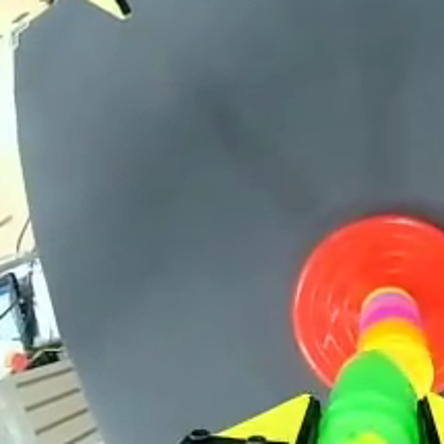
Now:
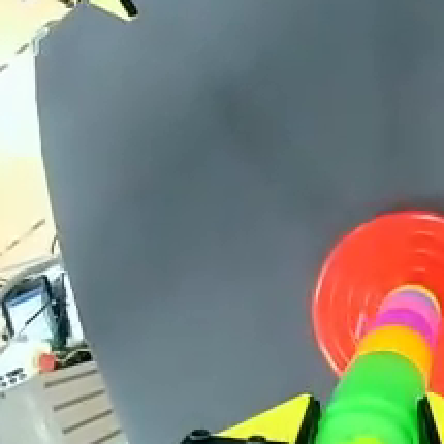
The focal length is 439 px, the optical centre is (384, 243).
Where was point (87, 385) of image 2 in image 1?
[60, 385]
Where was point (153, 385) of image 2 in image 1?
[131, 385]
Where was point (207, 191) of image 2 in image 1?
[188, 192]
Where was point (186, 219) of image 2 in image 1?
[167, 220]
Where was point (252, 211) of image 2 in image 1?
[234, 213]
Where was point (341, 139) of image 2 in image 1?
[323, 145]
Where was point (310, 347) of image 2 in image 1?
[291, 350]
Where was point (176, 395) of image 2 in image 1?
[154, 395]
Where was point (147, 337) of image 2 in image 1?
[125, 337]
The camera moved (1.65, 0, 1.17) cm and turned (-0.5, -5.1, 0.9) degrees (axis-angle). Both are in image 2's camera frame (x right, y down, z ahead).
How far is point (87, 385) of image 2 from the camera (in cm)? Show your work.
Same point in image 1: (60, 385)
Lens distortion: too large to triangulate
Depth by eye ~ 58.1 cm
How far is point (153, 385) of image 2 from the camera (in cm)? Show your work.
Same point in image 1: (131, 385)
Lens distortion: too large to triangulate
Depth by eye ~ 40.5 cm
